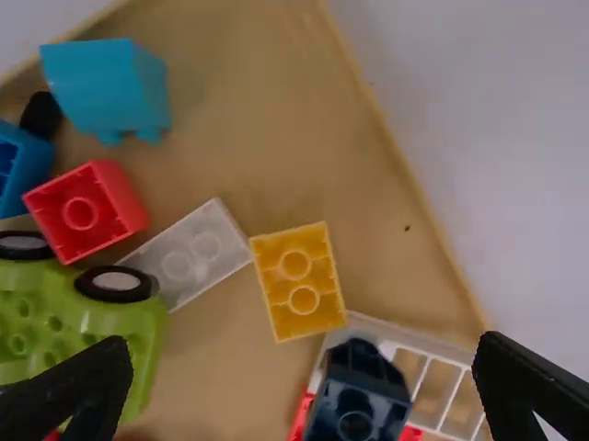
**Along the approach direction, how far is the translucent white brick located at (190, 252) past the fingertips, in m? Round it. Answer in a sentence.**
The fingertips would draw level with the translucent white brick located at (190, 252) after a forward move of 0.07 meters.

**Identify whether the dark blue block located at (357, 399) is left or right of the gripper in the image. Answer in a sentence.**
To grasp the dark blue block located at (357, 399), the jaws have to slide right.

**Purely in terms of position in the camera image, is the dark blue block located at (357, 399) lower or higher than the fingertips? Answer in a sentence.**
In the camera image, the dark blue block located at (357, 399) appears lower than the fingertips.

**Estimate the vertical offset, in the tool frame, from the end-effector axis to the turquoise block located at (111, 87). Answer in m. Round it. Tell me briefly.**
Shift 0.06 meters up.

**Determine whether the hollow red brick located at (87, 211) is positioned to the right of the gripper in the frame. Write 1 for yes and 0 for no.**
0

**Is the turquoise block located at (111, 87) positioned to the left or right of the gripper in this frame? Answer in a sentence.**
Aligning the TCP with the turquoise block located at (111, 87) requires a shift to the left.

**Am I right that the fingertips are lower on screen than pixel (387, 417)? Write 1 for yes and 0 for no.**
0.

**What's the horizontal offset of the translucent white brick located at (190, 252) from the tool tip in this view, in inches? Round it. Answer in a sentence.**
For the fingers to line up with the translucent white brick located at (190, 252), the hand should shift 2 inches to the left.

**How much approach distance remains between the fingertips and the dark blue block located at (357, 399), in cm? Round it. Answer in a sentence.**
Moving straight along its axis, the tool tip reaches the level of the dark blue block located at (357, 399) after 2 centimeters.

